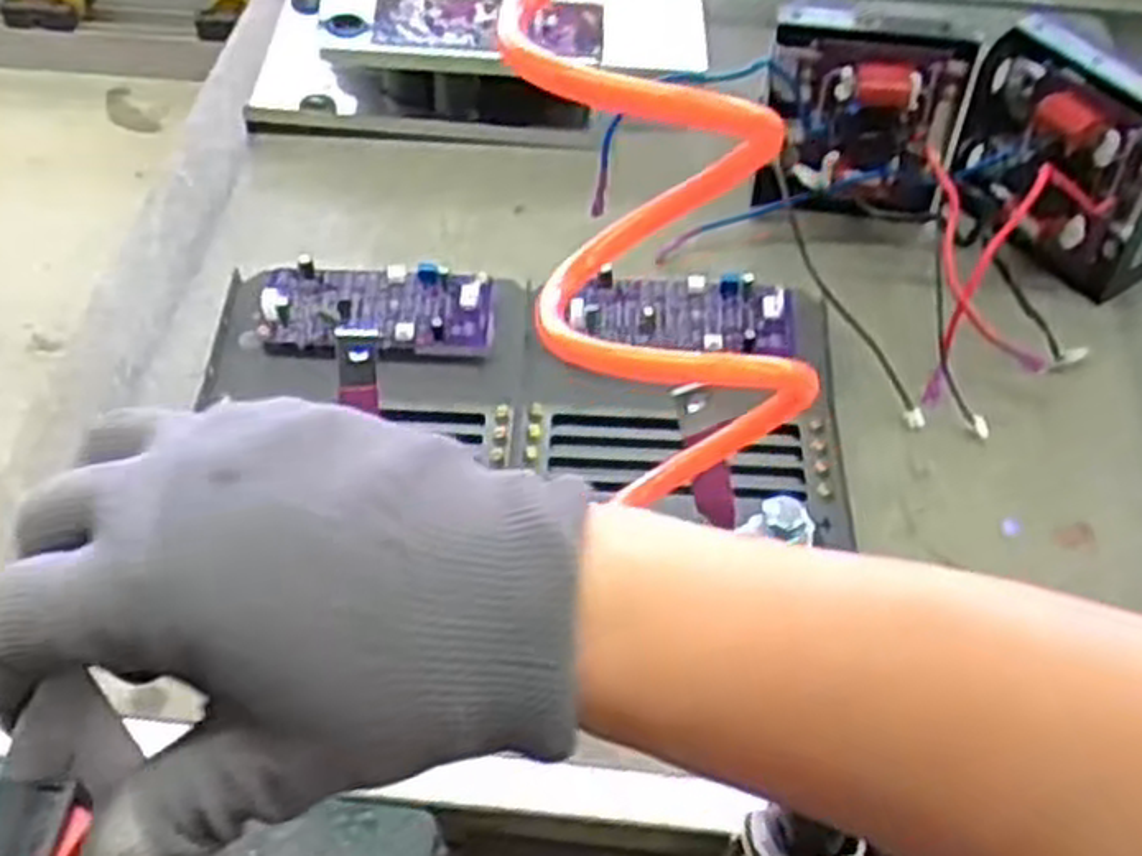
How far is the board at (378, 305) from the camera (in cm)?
59.1
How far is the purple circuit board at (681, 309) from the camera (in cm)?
59.1
